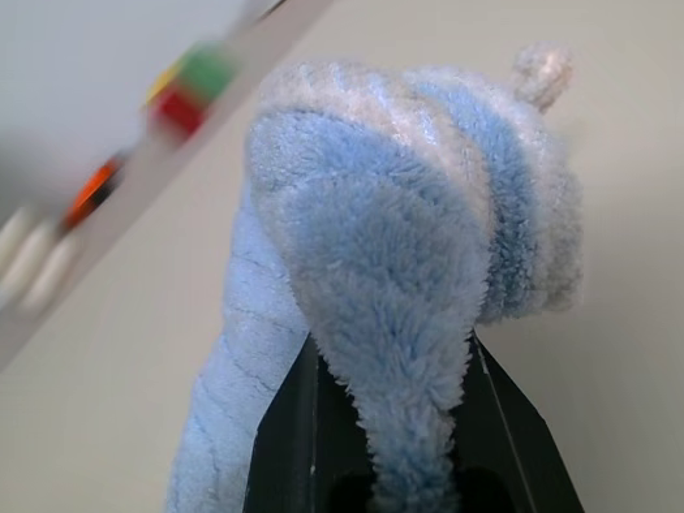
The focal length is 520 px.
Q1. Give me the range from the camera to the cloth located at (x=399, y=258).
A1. ~6.2 centimeters

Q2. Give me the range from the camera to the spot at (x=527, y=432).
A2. ~6.2 centimeters

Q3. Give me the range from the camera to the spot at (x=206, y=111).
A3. ~47.9 centimeters

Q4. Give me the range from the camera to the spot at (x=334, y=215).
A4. ~6.4 centimeters

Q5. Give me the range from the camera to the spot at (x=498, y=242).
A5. ~7.7 centimeters

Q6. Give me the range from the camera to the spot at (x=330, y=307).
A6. ~6.2 centimeters

